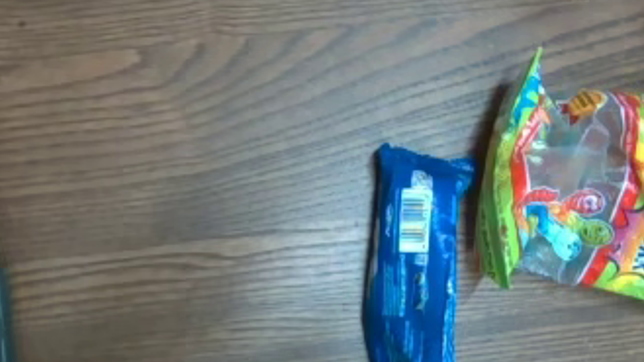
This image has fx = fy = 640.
How far is the surface at (98, 353) from me, looking through this camera (centimetres)? Format: JSON
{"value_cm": 37.1}
What's the as-the-crow-flies distance from the surface at (625, 114) to the surface at (288, 65) (centimetres)? Format: JSON
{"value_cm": 20.2}
Please tell me the depth of the surface at (601, 137) as seen from the camera. I need it in centimetres. Format: JSON
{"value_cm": 37.8}
Estimate how far from the lens the surface at (625, 114) is. I need it in centimetres. Format: JSON
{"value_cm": 37.3}
Does the surface at (447, 44) appear deeper in the image than the surface at (515, 188)? Format: JSON
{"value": true}
